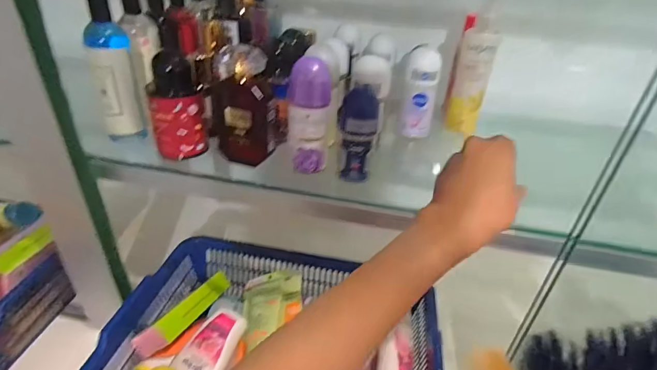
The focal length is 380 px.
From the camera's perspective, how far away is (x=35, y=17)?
297 mm

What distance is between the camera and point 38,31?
30.1 cm

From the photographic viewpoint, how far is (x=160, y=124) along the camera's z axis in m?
0.36

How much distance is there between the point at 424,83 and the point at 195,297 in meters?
0.37

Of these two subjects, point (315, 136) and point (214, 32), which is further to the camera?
point (214, 32)

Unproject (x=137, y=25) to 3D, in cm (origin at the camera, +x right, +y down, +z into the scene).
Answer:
(-20.1, -16.8, 39.7)

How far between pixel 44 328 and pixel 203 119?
0.36 metres

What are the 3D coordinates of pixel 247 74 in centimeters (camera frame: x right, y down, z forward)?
(-7.2, -9.8, 33.7)

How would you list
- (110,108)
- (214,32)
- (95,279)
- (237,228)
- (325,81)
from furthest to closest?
(237,228) → (95,279) → (214,32) → (110,108) → (325,81)

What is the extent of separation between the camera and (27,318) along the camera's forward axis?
447 millimetres

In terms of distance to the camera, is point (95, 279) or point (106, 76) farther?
point (95, 279)

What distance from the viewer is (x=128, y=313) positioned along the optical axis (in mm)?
399

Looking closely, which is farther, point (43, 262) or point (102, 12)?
point (43, 262)

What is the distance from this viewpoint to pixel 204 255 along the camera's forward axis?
0.52 m

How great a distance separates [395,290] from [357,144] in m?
0.14

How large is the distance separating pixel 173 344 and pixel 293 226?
359mm

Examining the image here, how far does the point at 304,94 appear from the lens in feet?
1.12

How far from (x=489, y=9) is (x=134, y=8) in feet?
1.23

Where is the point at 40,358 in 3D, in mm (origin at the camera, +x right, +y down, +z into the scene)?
(-369, 223, 482)

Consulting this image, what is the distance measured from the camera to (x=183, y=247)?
0.50 metres

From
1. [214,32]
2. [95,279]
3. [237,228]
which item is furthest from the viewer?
[237,228]

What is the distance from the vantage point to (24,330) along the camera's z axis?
1.470 ft

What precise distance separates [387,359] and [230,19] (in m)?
0.42
